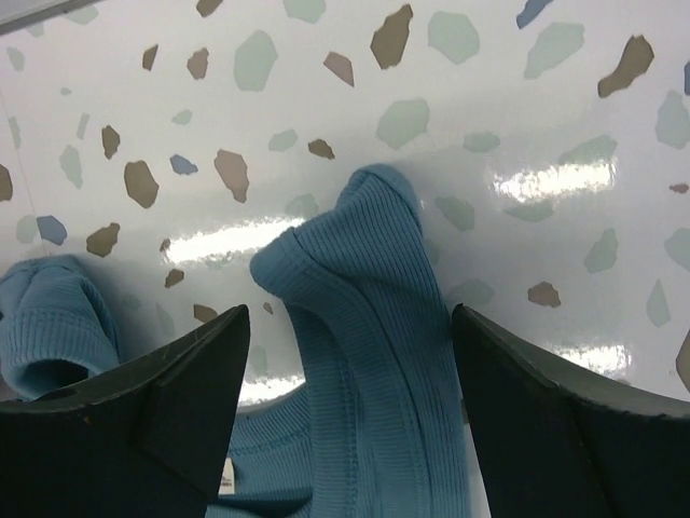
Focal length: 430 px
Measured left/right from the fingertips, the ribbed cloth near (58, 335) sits 10 centimetres left.
